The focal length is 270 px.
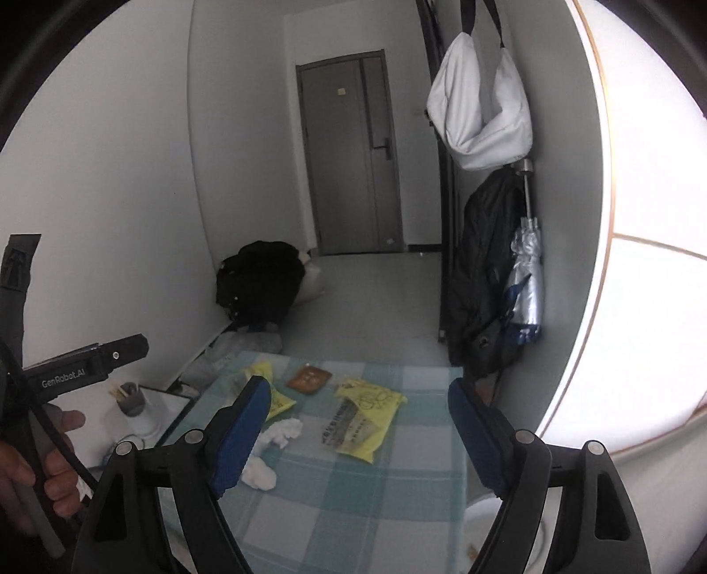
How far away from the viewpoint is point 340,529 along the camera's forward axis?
22.4 cm

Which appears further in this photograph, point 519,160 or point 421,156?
point 421,156

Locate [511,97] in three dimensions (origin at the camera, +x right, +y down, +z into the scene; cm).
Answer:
(25.5, -35.4, 30.5)

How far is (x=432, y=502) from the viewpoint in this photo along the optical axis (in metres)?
0.241

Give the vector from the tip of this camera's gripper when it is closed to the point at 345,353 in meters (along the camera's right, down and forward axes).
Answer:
(-0.072, 0.178, 1.094)

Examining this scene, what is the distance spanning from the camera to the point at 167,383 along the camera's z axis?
37.39 inches

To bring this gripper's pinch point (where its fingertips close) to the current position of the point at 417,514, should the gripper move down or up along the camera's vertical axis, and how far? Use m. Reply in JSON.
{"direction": "down", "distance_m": 0.192}

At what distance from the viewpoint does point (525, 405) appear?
47.2 centimetres

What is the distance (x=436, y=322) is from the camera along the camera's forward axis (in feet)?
4.548

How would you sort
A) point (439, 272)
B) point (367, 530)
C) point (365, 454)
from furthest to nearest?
point (439, 272), point (365, 454), point (367, 530)

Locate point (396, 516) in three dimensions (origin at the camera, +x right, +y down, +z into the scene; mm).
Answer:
(39, 231, 232)

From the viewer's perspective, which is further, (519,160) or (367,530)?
(519,160)

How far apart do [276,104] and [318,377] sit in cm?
234.2

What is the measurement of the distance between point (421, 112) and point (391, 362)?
211.7 centimetres

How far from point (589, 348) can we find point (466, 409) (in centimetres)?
37.9

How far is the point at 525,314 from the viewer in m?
0.407

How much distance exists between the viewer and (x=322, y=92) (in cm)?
194.9

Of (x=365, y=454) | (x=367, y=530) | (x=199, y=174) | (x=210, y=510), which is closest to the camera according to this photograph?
(x=210, y=510)

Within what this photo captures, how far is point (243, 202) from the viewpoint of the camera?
1.533 m

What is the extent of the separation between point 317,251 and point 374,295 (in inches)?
47.82

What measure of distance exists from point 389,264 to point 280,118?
1.622m

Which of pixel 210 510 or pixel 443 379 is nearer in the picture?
pixel 210 510

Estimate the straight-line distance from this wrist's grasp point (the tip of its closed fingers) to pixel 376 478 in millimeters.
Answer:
230

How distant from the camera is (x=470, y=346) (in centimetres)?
51.4

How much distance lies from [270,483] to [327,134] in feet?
8.617

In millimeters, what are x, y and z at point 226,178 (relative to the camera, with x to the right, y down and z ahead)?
(-793, -756, 1330)

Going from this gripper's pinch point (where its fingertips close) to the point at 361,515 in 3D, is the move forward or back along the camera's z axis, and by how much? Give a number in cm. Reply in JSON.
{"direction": "forward", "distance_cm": 11.0}
